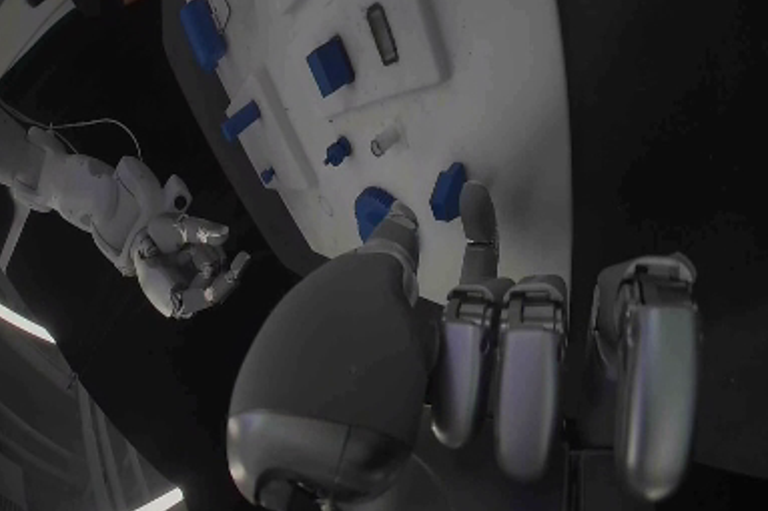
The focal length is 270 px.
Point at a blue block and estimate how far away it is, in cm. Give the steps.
Pixel: (329, 65)
Endpoints: (322, 44), (339, 87)
Size in the image = √((339 − 322)² + (87 − 44)²) = 46 px
Actual size ≈ 2.2 cm
Distance from the camera = focal length × actual size ÷ size in the image = 270 × 2.2 ÷ 46 = 12.9 cm
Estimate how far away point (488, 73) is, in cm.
10.6
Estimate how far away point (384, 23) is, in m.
0.109
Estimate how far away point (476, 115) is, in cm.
12.2
